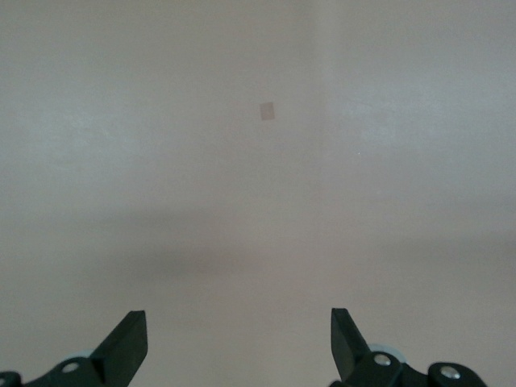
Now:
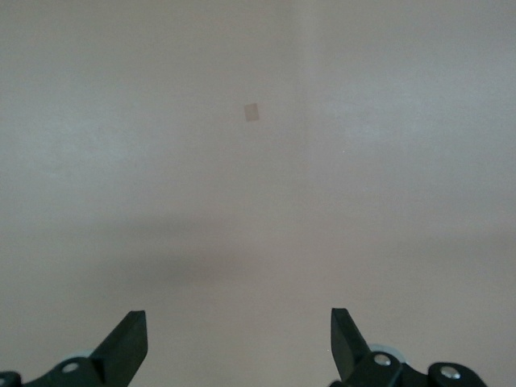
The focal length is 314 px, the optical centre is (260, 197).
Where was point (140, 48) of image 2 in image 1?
[156, 43]
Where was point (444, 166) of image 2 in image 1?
[460, 171]
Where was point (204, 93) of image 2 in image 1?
[219, 91]
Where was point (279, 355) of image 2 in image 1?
[287, 356]
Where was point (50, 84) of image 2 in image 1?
[63, 76]
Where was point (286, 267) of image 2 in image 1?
[297, 268]
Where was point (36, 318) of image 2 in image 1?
[43, 313]
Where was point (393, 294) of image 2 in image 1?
[403, 298]
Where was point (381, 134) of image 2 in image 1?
[398, 137]
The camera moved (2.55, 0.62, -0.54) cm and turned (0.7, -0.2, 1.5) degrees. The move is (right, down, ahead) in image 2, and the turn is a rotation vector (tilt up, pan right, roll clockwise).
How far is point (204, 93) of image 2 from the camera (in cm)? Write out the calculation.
Same point in image 1: (219, 91)
Lens distortion: small
Without the rotation = (219, 91) rotated by (-0.7, 0.2, -1.5) degrees = (218, 96)
Shift in x = 218 − 204 = 14 px
Pixels from centre = 218 − 260 = -42 px
Depth = (focal length × move right − pixels from centre × move ahead) ÷ shift = (314 × 2.55 − (-42) × (-0.54)) ÷ 14 = (800.7 − 22.68) ÷ 14 = 778.02 ÷ 14 = 55.6 cm
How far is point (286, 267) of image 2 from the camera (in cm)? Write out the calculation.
Same point in image 1: (297, 268)
Lens distortion: small
Without the rotation = (297, 268) rotated by (-0.7, 0.2, -1.5) degrees = (300, 271)
Shift in x = 300 − 286 = 14 px
Pixels from centre = 300 − 260 = 40 px
Depth = (focal length × move right − pixels from centre × move ahead) ÷ shift = (314 × 2.55 − 40 × (-0.54)) ÷ 14 = (800.7 − (-21.6)) ÷ 14 = 822.3 ÷ 14 = 58.7 cm
